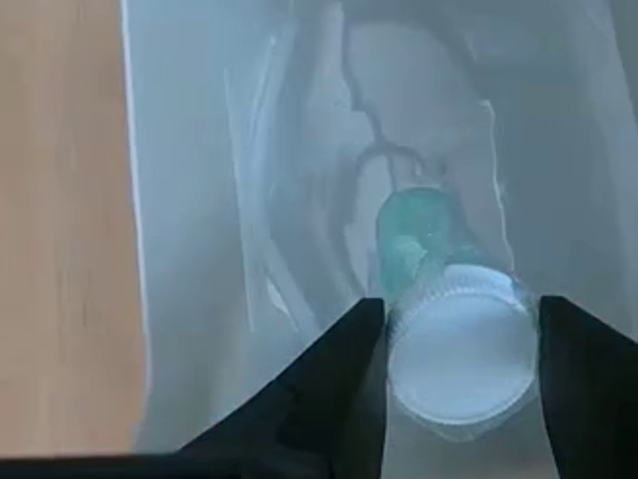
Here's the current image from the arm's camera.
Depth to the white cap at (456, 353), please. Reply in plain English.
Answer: Approximately 10.4 cm.
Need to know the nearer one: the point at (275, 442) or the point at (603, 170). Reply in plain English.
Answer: The point at (275, 442).
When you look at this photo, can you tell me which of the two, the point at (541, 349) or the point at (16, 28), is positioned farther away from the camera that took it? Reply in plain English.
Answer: Probably the point at (16, 28).
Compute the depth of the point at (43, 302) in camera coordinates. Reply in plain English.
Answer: Depth: 21.0 cm.
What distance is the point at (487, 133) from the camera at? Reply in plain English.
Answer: It's 18.7 cm away.
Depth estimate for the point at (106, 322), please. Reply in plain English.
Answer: Somewhere near 20.5 cm.
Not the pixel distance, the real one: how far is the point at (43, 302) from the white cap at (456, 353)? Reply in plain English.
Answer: 15.0 cm or so.
